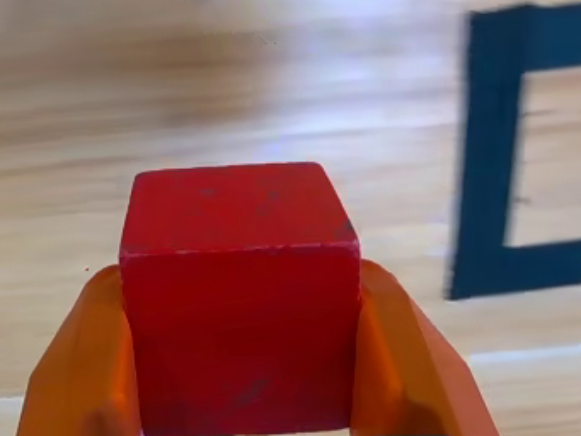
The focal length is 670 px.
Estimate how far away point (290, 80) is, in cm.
20.9
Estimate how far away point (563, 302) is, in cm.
24.9
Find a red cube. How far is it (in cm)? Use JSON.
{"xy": [241, 256], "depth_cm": 10.8}
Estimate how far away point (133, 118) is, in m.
0.215
